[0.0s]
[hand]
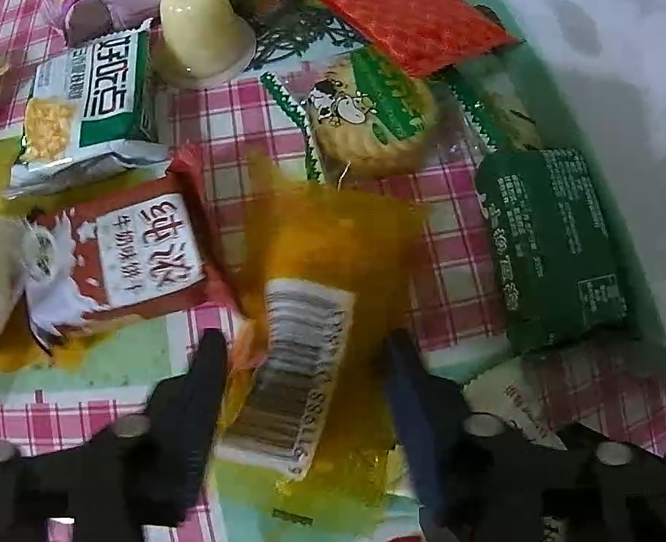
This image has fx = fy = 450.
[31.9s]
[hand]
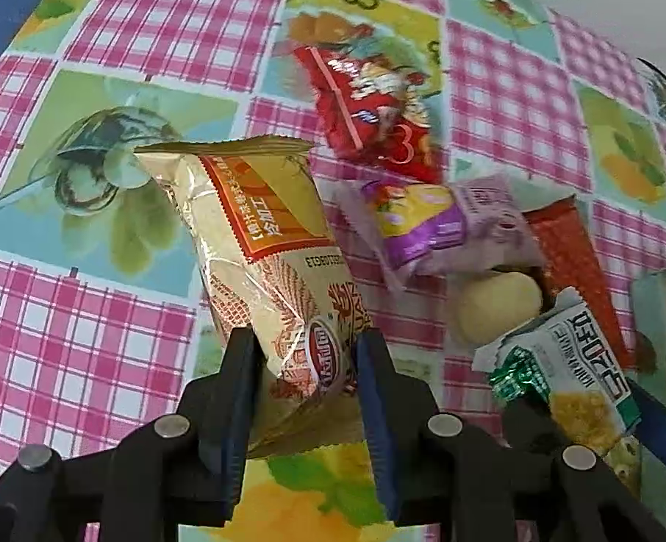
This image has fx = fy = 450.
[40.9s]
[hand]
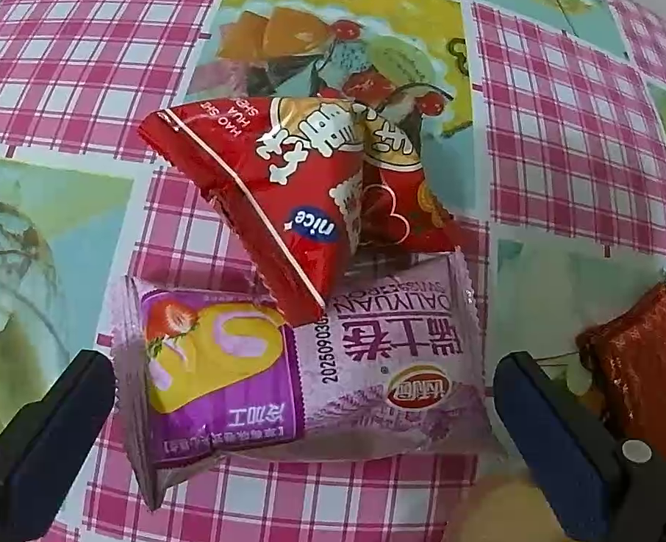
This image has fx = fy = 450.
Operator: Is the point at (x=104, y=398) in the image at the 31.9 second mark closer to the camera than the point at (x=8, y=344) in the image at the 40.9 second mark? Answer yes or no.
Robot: No.
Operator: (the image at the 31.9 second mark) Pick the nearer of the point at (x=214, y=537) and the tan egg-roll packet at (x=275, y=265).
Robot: The tan egg-roll packet at (x=275, y=265).
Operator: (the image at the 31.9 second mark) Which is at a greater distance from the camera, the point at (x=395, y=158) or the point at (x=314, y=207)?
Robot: The point at (x=395, y=158).
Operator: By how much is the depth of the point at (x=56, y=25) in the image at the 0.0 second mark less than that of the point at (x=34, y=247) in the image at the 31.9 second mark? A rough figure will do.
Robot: 34 mm.
